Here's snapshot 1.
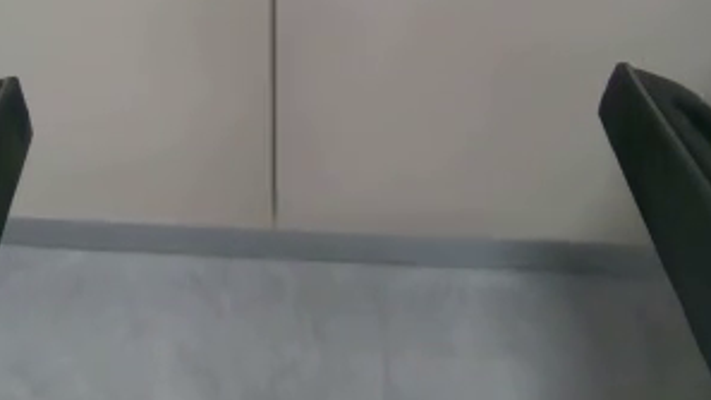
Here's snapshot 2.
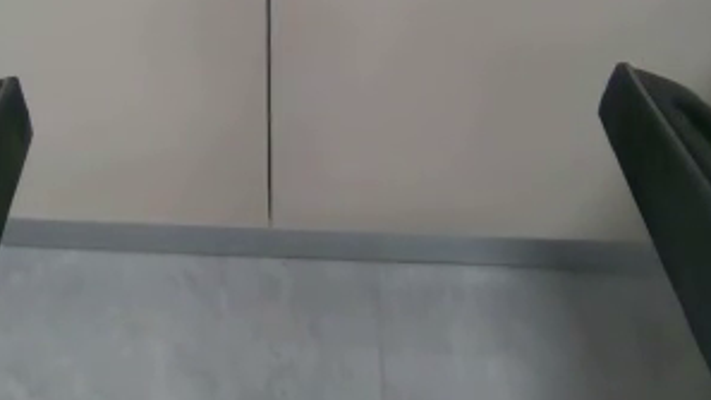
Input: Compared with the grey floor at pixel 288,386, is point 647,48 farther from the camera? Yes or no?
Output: No
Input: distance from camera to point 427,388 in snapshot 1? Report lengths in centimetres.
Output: 83.2 cm
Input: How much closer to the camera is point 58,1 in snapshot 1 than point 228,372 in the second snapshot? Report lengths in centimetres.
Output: 21.9 cm
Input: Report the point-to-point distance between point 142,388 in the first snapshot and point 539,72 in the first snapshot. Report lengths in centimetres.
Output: 50.1 cm
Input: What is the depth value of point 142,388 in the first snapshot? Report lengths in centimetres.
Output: 80.2 cm
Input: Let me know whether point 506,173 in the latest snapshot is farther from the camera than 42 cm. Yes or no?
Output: Yes
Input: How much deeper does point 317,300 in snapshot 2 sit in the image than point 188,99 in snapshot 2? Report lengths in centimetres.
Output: 20.8 cm
